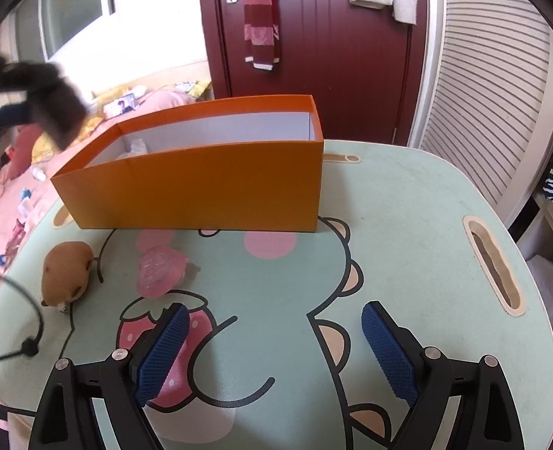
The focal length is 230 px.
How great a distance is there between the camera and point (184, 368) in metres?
0.10

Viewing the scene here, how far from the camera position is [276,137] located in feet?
0.77

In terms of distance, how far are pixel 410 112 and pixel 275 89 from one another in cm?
53.6

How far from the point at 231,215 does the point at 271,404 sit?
118mm

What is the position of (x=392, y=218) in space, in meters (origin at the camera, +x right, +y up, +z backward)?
(0.093, 0.006, -0.171)

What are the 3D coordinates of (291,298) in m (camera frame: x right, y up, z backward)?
(0.008, -0.041, -0.126)

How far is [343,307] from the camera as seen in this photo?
0.392 feet

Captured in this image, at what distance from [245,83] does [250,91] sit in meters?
0.04

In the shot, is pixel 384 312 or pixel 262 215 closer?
pixel 384 312

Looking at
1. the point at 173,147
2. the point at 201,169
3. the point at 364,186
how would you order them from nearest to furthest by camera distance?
the point at 201,169 → the point at 364,186 → the point at 173,147

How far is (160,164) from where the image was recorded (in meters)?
0.13

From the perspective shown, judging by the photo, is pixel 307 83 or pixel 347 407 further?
pixel 307 83

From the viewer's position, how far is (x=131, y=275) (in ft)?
0.46

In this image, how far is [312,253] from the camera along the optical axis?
5.90 inches

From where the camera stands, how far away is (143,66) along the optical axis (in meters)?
0.71

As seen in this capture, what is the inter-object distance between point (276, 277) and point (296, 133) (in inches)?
6.23

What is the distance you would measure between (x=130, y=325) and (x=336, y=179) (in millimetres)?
206

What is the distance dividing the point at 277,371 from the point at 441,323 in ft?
0.32

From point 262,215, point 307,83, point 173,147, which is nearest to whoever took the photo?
point 262,215

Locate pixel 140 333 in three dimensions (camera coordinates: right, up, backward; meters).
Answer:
(-0.081, -0.062, -0.109)

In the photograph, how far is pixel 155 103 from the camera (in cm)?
61.0

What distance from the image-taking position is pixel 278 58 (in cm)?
66.9

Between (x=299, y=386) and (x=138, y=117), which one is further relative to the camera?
(x=138, y=117)
